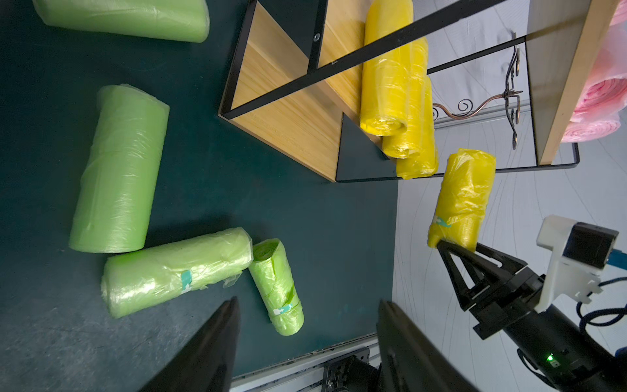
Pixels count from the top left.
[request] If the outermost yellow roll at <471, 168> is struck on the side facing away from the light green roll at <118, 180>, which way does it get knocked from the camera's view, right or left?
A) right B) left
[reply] B
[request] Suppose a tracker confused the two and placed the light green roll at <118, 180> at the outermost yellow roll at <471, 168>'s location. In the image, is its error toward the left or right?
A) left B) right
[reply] B
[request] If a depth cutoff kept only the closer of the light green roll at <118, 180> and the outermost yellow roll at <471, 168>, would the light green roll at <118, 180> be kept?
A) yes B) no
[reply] A
